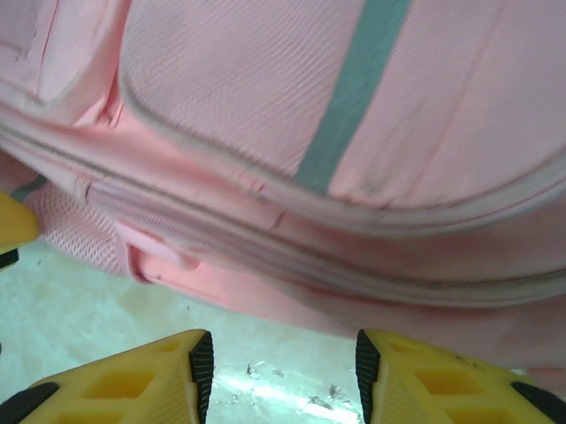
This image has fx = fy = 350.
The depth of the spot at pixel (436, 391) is 2.8 in.
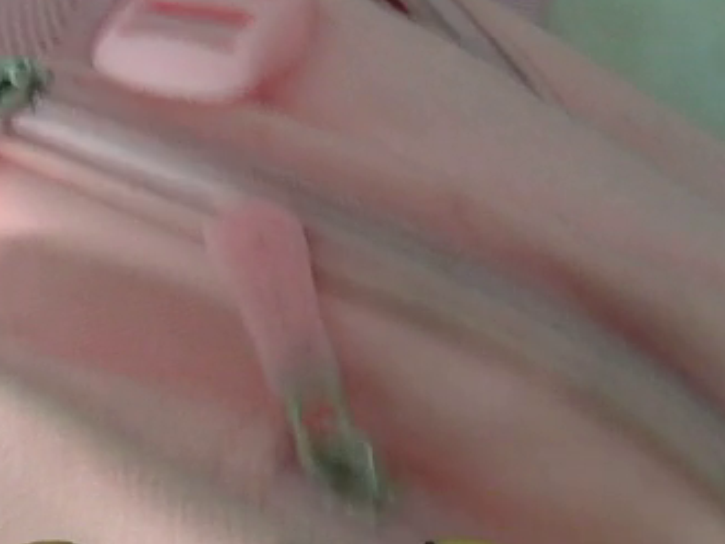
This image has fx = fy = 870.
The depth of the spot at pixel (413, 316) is 5.4 in.
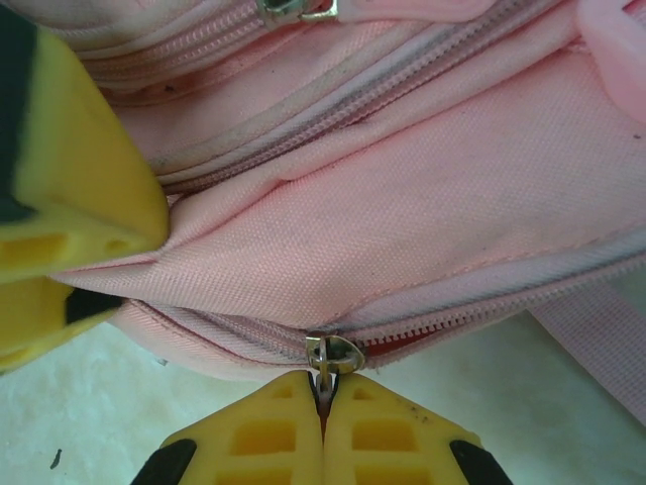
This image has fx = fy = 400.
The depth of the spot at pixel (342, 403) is 3.0 in.
